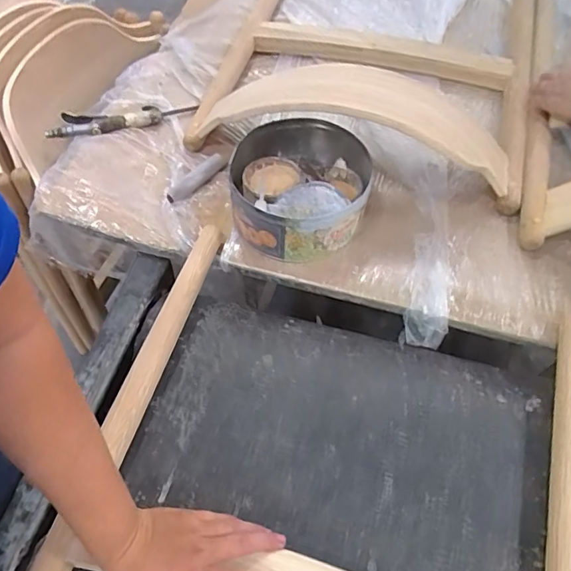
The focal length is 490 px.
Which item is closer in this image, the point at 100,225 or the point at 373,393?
the point at 373,393

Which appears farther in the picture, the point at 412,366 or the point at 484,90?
the point at 484,90

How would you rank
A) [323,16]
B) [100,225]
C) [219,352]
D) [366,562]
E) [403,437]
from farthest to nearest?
[323,16], [100,225], [219,352], [403,437], [366,562]

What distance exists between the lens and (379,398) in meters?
0.59

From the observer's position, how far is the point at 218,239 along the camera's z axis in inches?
27.44

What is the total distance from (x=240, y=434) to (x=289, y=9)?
3.083 feet

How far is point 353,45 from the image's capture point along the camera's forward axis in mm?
927

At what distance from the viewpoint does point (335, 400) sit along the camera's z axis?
586 mm

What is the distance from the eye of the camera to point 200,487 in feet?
1.72

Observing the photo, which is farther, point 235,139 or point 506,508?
point 235,139

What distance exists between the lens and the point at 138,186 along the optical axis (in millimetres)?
752

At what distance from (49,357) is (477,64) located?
0.83 m

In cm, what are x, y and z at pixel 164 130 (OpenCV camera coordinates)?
(-20.5, -25.7, 83.4)

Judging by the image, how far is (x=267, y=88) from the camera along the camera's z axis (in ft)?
2.43

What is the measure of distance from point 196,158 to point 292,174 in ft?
0.61

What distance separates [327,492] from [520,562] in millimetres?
204

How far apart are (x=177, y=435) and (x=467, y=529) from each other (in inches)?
13.09

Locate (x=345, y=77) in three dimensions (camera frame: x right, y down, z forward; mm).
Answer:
(81, -284, 704)

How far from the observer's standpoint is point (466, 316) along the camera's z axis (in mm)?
645

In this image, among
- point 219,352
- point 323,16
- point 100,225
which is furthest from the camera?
point 323,16

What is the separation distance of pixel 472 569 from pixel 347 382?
0.762ft

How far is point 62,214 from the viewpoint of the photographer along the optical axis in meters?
0.72

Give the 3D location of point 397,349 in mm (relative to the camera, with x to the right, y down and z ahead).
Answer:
(148, 88, 657)
